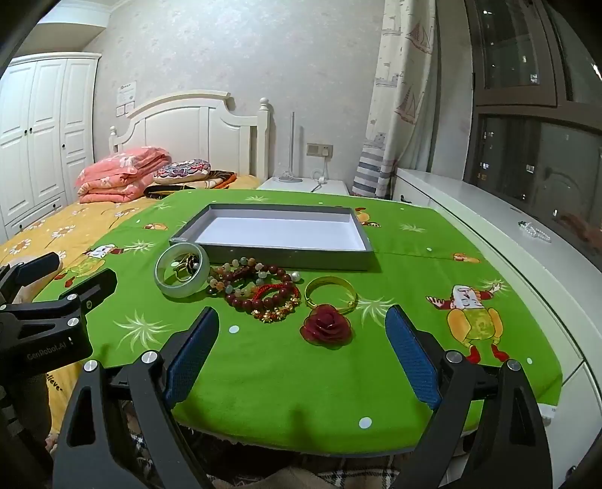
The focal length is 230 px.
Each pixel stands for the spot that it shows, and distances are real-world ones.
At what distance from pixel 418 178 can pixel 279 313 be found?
760 millimetres

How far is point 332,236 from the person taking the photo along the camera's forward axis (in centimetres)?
39.8

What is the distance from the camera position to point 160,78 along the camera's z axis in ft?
4.077

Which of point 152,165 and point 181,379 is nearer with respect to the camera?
point 181,379

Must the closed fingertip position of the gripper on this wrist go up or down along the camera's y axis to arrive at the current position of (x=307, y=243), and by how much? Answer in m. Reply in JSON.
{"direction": "up", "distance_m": 0.044}

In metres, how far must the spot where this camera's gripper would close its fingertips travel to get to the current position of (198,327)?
0.061

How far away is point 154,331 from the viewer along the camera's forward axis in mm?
197

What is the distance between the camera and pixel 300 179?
1.500m

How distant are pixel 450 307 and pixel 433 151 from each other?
0.997 m

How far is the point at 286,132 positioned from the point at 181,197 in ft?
3.513

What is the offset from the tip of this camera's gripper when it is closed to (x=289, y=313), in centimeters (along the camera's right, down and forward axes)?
(-1.5, 3.3, 11.3)

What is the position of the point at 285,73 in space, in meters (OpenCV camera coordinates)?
(-0.115, -1.170, 1.235)

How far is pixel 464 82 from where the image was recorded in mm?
726

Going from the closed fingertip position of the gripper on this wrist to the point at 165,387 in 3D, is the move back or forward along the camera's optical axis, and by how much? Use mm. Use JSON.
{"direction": "back", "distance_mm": 73}

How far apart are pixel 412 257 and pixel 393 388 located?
24.2cm

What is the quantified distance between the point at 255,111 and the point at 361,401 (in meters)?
1.656

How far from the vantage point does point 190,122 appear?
1.382 meters

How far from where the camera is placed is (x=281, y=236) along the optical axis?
0.393 m

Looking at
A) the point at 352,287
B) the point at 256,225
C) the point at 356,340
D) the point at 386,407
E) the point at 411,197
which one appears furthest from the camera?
the point at 411,197

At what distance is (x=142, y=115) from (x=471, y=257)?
220.9 cm

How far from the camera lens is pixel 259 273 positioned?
27.7 centimetres

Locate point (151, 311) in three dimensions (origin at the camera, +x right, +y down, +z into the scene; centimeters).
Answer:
(-17.6, 7.3, 22.2)

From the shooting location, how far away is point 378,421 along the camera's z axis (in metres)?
0.136

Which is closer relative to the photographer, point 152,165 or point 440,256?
point 440,256

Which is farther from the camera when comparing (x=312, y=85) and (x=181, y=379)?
(x=312, y=85)

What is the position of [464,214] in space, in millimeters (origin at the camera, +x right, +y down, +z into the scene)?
(389, -81, 454)

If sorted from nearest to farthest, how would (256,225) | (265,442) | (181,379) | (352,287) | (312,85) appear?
(181,379) < (265,442) < (352,287) < (256,225) < (312,85)
